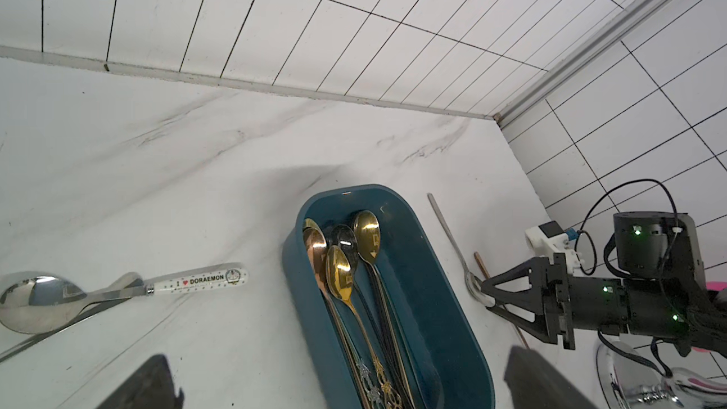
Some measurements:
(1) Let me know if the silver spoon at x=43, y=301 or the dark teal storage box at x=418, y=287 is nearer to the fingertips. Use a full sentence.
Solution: For the silver spoon at x=43, y=301 versus the dark teal storage box at x=418, y=287, the item nearer the tool tip is the silver spoon.
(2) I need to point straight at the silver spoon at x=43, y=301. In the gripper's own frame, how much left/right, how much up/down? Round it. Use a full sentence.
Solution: In the gripper's frame, pointing the fingers straight at the silver spoon at x=43, y=301 calls for a shift of 21 cm left and 13 cm down.
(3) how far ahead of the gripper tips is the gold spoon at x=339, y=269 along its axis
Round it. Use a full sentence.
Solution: Along the tool axis, the gold spoon at x=339, y=269 sits beyond the tool tip by 24 cm.
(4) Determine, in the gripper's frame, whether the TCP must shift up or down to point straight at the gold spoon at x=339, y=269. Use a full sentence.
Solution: For pointing at the gold spoon at x=339, y=269, the required vertical shift in the tool frame is down.
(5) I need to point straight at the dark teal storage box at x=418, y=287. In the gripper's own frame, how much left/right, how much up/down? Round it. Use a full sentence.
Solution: To line the gripper up with the dark teal storage box at x=418, y=287 in its own frame, it should move 10 cm right and 23 cm down.
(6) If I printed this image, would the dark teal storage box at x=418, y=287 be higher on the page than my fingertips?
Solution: Yes.
